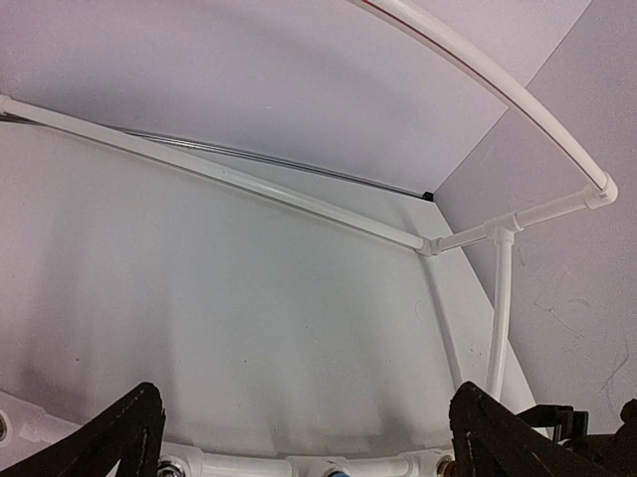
Work out which of the surface at (364,167) and the surface at (81,42) is closer to the camera.
A: the surface at (81,42)
B: the surface at (364,167)
A: the surface at (81,42)
Give me the range from the camera to the surface at (374,53).
A: 112.5 centimetres
B: 77.3 centimetres
C: 53.2 centimetres
C: 53.2 centimetres
depth of the surface at (216,114)
A: 28.3 centimetres
B: 56.8 centimetres
C: 7.0 centimetres
D: 14.1 centimetres
B: 56.8 centimetres
For my depth test, please say which of the surface at (347,97) and the surface at (413,235) is the farther object.
A: the surface at (413,235)
B: the surface at (347,97)
A: the surface at (413,235)
